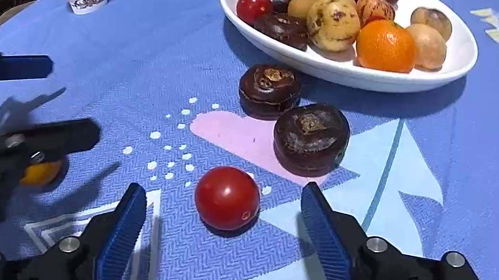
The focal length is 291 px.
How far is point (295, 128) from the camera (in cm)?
15.5
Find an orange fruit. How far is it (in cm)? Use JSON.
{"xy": [42, 173], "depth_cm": 14.7}
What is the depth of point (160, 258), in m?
0.13
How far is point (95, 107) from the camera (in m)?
0.21
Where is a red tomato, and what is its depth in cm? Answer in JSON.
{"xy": [226, 197], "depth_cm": 12.3}
